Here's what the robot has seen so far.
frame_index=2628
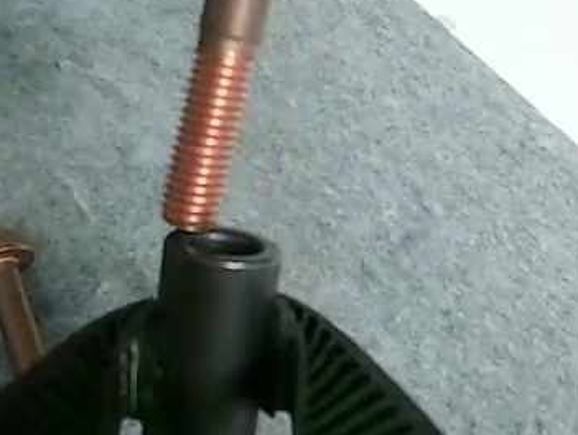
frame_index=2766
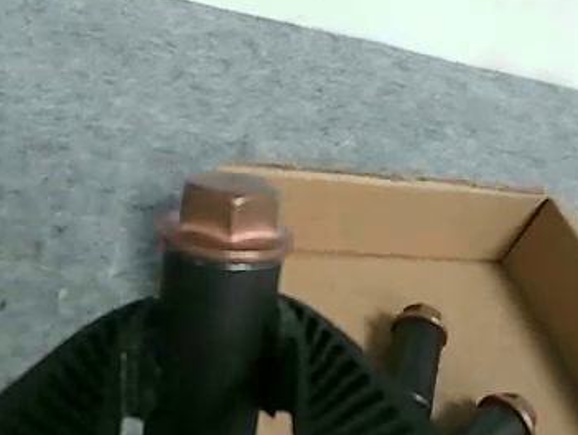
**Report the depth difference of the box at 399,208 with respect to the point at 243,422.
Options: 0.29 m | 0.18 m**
0.18 m

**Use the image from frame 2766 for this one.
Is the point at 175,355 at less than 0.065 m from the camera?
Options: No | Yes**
No

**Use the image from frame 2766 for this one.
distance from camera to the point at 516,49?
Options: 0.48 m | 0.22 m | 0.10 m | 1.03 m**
0.48 m

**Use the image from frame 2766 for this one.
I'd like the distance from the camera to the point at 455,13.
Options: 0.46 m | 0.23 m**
0.46 m

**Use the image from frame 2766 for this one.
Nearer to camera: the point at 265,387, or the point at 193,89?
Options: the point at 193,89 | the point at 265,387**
the point at 265,387

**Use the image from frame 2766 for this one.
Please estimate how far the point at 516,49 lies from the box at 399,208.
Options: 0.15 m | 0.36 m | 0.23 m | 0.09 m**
0.23 m

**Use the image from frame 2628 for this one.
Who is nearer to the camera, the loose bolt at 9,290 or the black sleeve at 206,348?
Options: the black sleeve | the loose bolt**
the black sleeve

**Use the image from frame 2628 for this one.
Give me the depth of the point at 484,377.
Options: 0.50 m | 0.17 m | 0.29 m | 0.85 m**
0.29 m

